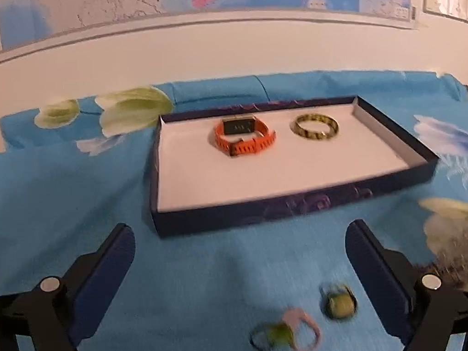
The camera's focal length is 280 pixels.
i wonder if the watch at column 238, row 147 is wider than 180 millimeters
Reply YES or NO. NO.
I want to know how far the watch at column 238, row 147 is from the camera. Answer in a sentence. The watch at column 238, row 147 is at a depth of 31.7 centimeters.
